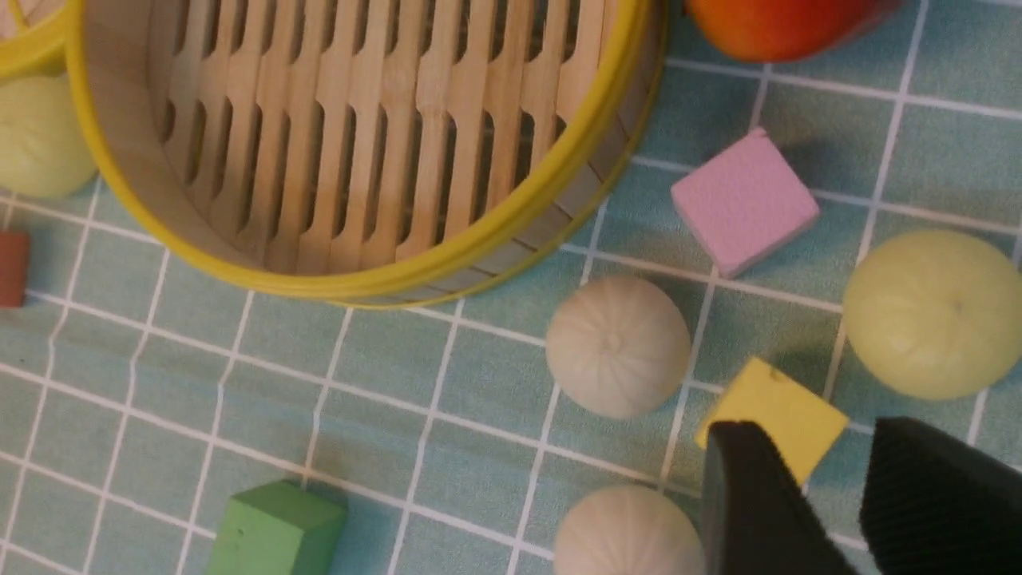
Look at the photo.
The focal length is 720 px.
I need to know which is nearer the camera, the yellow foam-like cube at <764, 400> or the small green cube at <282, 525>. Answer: The yellow foam-like cube is closer to the camera.
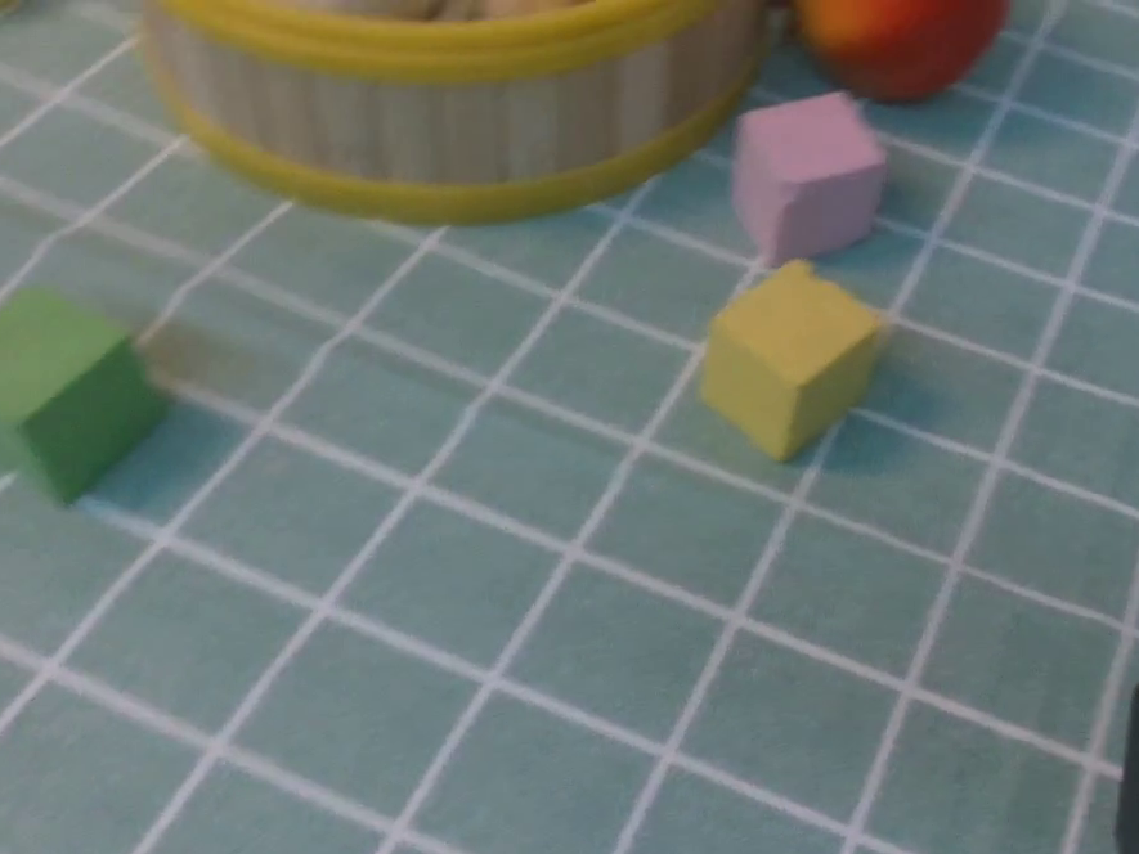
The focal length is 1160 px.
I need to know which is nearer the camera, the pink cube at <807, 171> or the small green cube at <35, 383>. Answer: The small green cube is closer to the camera.
